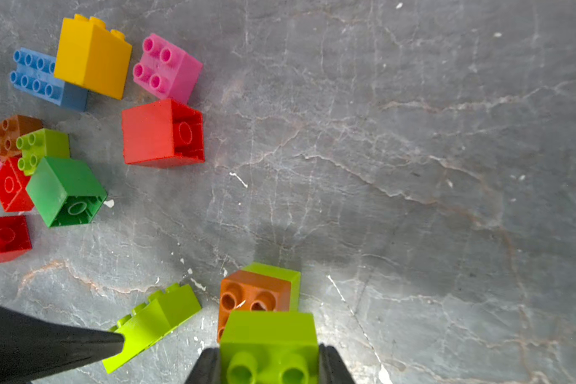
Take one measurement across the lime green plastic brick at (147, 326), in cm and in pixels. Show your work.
True size ~ 2.5 cm
Opposite edges: (134, 308), (157, 341)
Size in pixels = sqrt((157 - 134)**2 + (341 - 308)**2) = 40 px
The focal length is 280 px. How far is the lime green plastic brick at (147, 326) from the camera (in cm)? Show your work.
Depth = focal length * true size / size in pixels = 280 * 2.5 / 40 = 17.5 cm
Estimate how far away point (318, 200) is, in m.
0.163
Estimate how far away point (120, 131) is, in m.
0.220
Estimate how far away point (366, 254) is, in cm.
15.4
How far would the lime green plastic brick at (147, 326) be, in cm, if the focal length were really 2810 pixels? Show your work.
Depth = focal length * true size / size in pixels = 2810 * 2.5 / 40 = 175.6 cm
